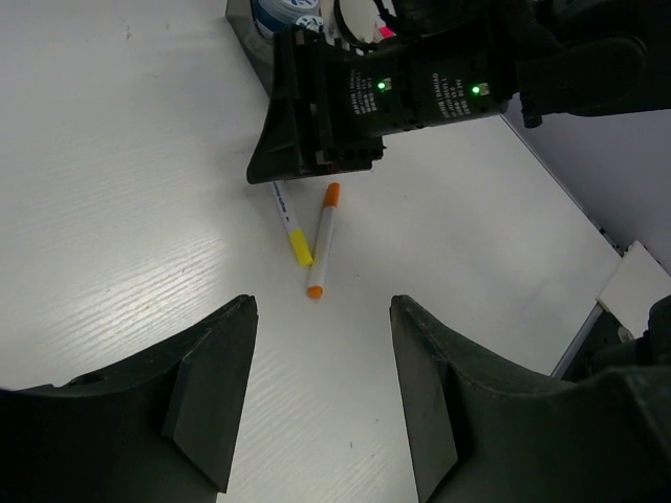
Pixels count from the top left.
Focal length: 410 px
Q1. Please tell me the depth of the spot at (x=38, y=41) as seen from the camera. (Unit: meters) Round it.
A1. 0.34 meters

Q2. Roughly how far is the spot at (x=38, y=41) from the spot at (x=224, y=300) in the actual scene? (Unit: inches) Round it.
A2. 11 inches

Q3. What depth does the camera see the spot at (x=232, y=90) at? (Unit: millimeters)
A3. 411 millimeters

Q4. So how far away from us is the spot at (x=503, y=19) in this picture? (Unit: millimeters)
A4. 206 millimeters

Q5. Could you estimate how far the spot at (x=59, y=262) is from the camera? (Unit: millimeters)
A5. 270 millimeters

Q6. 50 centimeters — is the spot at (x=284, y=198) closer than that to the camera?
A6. yes

